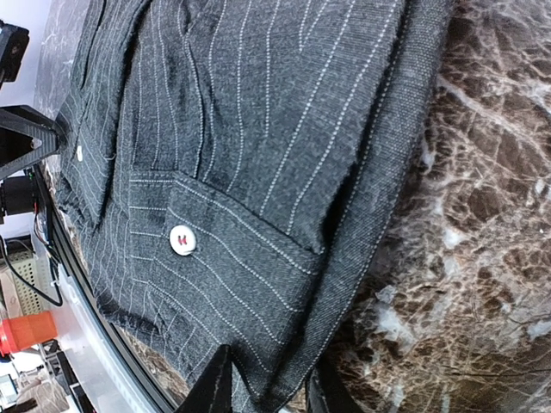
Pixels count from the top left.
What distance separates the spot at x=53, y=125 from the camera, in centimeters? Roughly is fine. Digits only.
22
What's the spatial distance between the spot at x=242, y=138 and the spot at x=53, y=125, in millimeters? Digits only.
236
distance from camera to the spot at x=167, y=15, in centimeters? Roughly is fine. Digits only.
10
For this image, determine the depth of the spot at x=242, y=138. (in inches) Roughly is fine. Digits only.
4
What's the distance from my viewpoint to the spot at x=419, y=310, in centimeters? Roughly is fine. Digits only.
7
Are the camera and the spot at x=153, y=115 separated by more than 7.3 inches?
no
